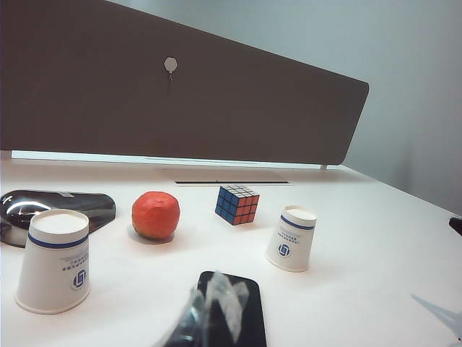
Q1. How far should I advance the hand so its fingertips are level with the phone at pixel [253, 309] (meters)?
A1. roughly 0.200 m

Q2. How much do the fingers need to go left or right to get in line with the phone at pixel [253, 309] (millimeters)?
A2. right 26 mm

